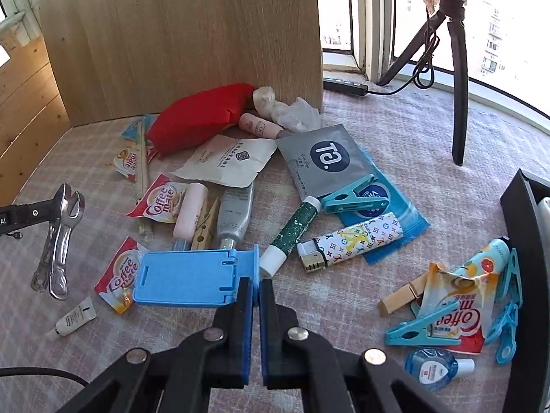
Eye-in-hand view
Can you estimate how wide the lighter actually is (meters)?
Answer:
0.022
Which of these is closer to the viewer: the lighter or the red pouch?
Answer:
lighter
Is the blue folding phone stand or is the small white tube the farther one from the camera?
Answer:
small white tube
